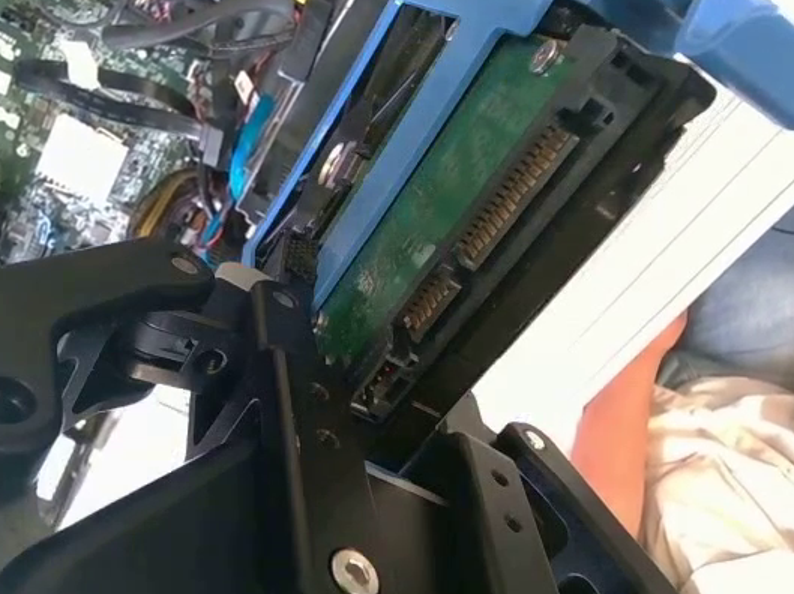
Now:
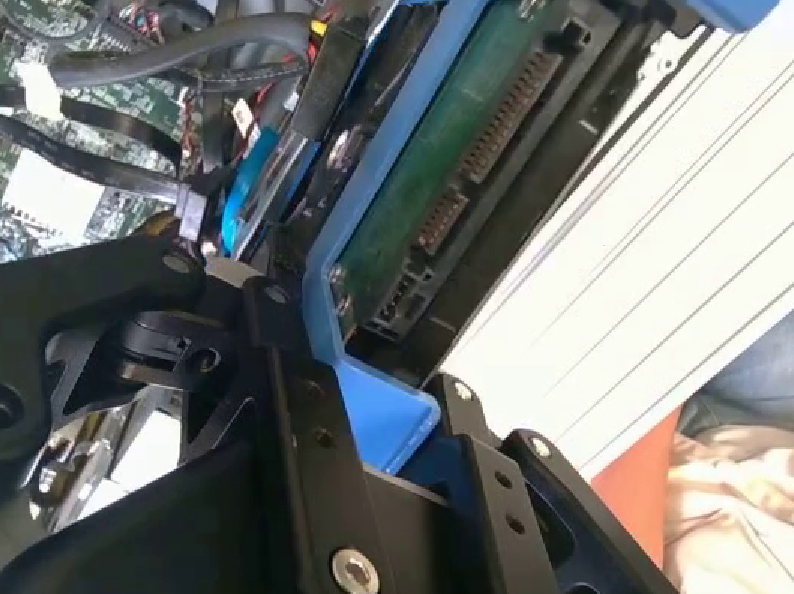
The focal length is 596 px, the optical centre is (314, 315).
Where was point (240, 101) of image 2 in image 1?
[241, 73]
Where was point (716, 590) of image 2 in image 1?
[691, 523]
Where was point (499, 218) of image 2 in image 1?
moved
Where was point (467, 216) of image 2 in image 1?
moved
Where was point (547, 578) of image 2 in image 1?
on the gripper
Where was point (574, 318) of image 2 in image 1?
hidden
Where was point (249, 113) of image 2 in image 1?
[249, 82]
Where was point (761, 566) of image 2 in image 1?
[732, 499]
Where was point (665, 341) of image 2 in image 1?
[630, 285]
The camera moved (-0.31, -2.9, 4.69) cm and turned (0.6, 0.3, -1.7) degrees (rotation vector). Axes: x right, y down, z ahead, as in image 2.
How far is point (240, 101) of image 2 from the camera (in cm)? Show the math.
Same point in image 1: (241, 73)
Lens distortion: small
Without the rotation = (241, 73) rotated by (-0.6, -0.3, 1.7) degrees = (245, 78)
Parallax in y = 78 − 101 = -23 px
Pixels from centre = 78 − 315 = -237 px
Depth = (focal length × move down − pixels from centre × move ahead) / parallax = (596 × (-2.9) − (-237) × 4.69) / (-23) = (-1728.4 − (-1111.53)) / (-23) = -616.87 / (-23) = 26.8 cm
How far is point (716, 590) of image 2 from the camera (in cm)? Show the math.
Same point in image 1: (691, 523)
Lens distortion: small
Without the rotation = (691, 523) rotated by (-0.6, -0.3, 1.7) degrees = (682, 540)
Parallax in y = 540 − 590 = -50 px
Pixels from centre = 540 − 315 = 225 px
Depth = (focal length × move down − pixels from centre × move ahead) / parallax = (596 × (-2.9) − 225 × 4.69) / (-50) = (-1728.4 − 1055.25) / (-50) = -2783.65 / (-50) = 55.7 cm
